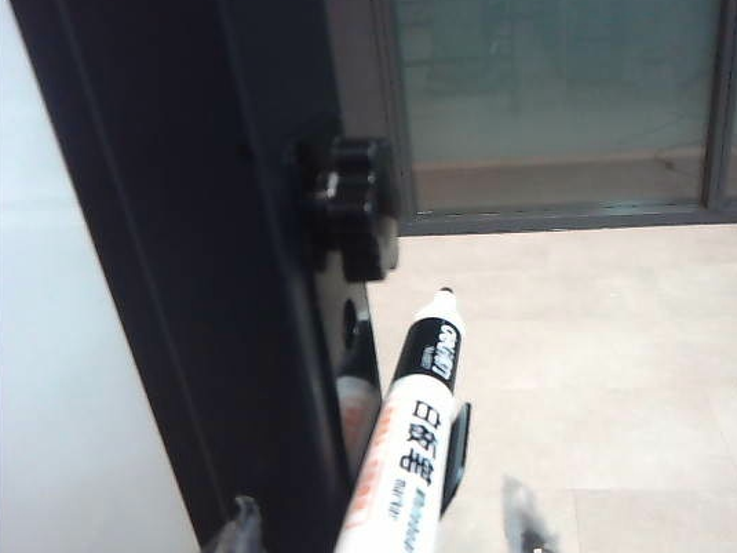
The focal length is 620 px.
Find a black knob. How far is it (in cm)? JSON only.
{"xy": [356, 195], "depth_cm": 8.9}
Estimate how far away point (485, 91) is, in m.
2.11
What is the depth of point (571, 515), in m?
1.16
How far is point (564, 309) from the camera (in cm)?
182.1
